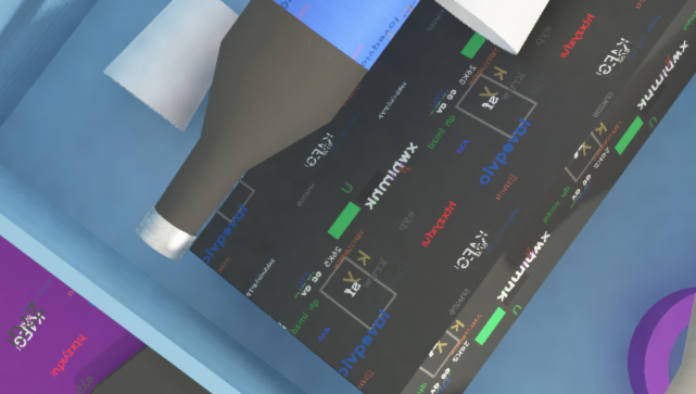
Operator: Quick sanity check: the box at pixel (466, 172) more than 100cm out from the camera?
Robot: no
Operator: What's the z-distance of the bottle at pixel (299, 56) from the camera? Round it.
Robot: approx. 66cm
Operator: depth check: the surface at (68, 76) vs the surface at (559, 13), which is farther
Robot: the surface at (68, 76)
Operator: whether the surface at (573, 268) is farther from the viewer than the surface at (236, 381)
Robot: yes
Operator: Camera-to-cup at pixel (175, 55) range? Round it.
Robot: approx. 81cm
